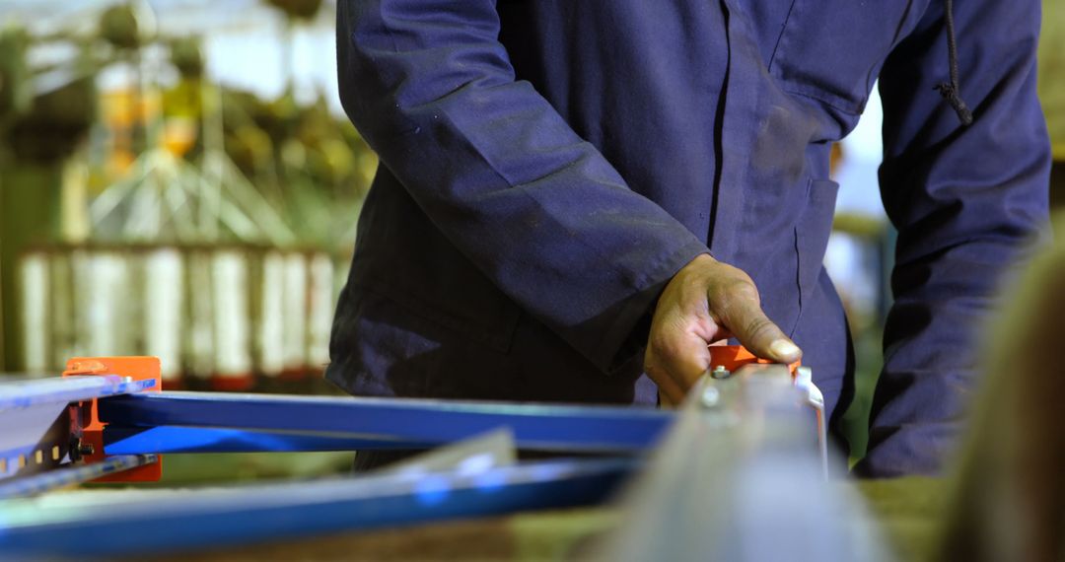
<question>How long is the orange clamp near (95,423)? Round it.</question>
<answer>0.1 m</answer>
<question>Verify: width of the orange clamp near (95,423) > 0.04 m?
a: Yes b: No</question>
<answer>a</answer>
